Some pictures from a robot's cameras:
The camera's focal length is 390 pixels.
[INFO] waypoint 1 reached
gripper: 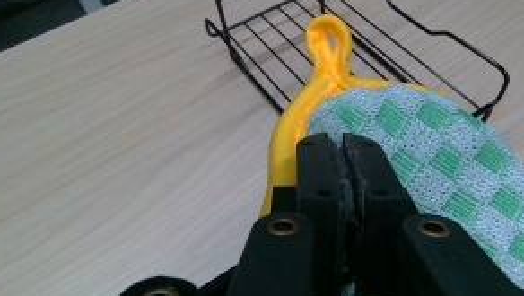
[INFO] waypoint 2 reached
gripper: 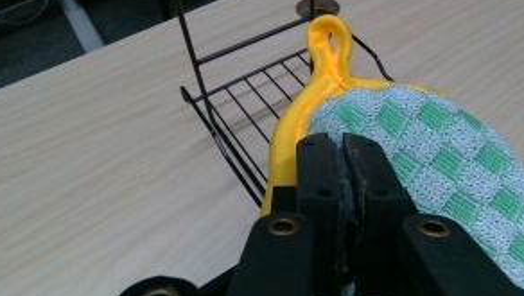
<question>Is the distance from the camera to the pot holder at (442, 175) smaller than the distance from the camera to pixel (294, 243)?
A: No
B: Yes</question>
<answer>A</answer>
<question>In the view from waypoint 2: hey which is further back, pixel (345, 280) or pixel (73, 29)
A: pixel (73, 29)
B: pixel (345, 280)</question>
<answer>A</answer>
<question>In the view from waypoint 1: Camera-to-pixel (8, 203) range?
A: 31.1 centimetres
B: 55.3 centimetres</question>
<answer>A</answer>
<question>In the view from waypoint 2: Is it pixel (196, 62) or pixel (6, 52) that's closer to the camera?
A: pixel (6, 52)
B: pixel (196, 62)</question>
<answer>B</answer>
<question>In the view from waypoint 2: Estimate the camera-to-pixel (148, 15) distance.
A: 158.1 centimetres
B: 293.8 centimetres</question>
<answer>A</answer>
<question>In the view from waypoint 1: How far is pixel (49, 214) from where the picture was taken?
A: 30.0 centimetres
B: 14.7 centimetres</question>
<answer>A</answer>
